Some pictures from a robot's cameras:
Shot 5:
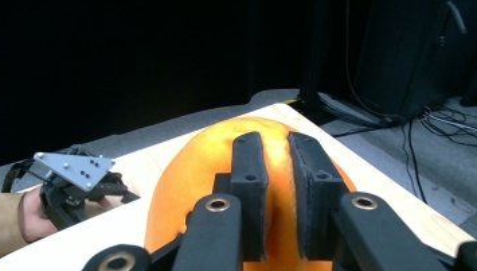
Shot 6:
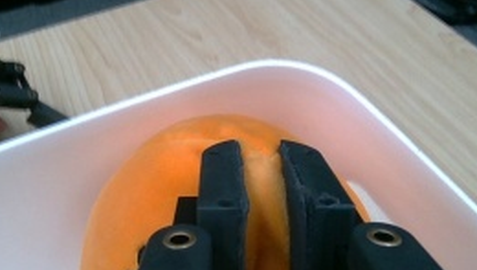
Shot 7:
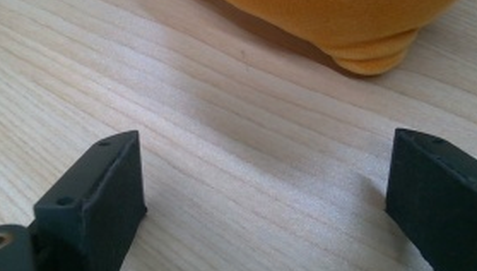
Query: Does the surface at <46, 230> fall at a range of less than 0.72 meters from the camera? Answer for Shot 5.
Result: yes
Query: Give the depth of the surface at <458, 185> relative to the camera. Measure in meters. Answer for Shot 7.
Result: Looks like 0.068 meters.
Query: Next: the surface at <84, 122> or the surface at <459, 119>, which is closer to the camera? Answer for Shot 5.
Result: The surface at <84, 122> is closer.
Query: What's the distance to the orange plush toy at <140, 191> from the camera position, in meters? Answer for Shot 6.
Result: 0.116 meters, roughly.
